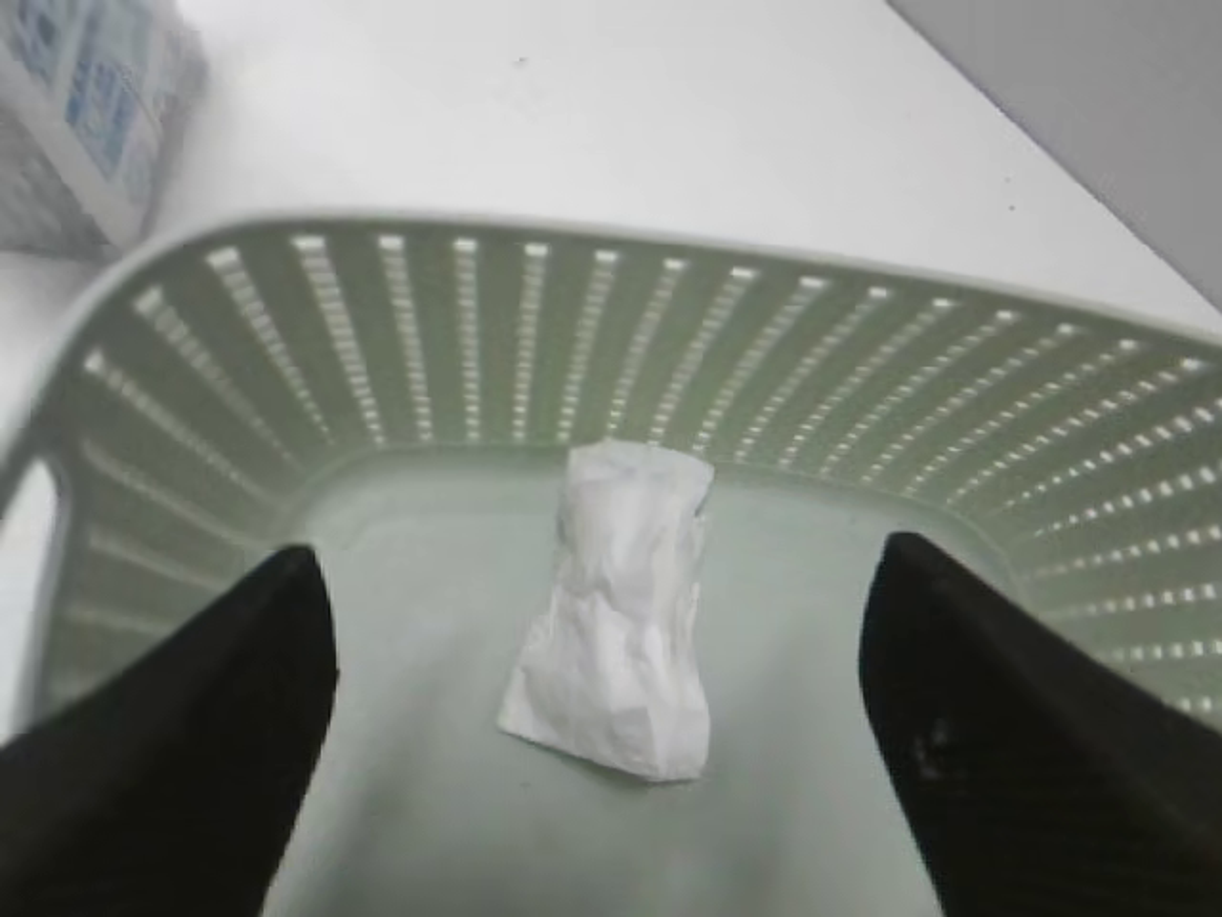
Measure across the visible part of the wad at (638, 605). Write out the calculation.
True size ≈ 6.9 cm
Edges: (596, 762), (679, 452)
Apparent size = √((679 - 596)² + (762 - 452)²) = 321 px
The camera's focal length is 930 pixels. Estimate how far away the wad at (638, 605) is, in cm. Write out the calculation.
Depth = focal length · true size / apparent size = 930 · 6.9 / 321 = 20.0 cm
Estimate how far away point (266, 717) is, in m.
0.10
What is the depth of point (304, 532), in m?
0.21
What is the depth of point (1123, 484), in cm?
19.1
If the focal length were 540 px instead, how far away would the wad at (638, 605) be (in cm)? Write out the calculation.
Depth = focal length · true size / apparent size = 540 · 6.9 / 321 = 11.6 cm
